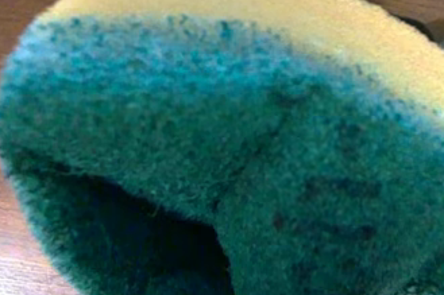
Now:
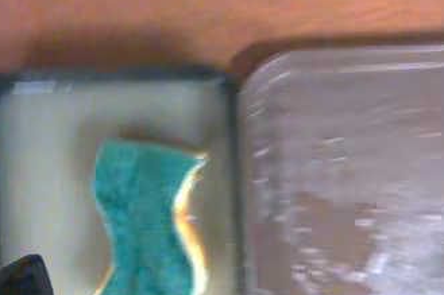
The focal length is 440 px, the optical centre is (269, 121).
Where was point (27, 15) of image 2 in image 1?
out of view
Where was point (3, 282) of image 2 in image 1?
on the gripper
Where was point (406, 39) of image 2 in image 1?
out of view
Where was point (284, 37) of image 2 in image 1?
out of view
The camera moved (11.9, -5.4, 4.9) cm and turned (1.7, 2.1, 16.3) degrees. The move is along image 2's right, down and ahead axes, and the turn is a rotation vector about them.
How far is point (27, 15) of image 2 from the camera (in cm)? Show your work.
In image 1: out of view, so can't triangulate
Depth by eye ≈ 33.1 cm
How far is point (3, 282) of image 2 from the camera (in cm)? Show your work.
In image 1: it moves with the camera, so can't triangulate
Depth by eye ≈ 7.8 cm
